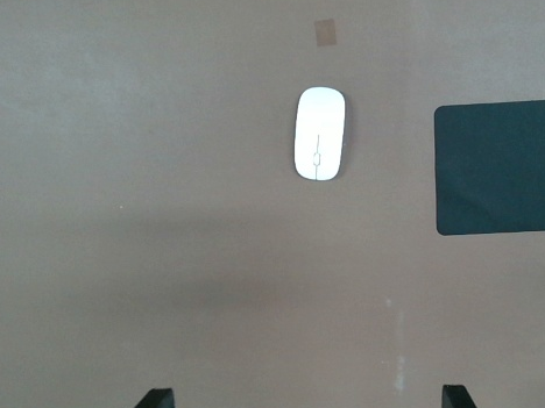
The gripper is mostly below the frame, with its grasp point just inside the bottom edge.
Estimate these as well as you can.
Query: Robot, how far forward along the tool axis is the white oval mouse from your fingertips? Use meters.
Result: Around 0.403 m forward.
Query: up or down in the picture so the gripper points at the white oval mouse
Result: In the picture, up.
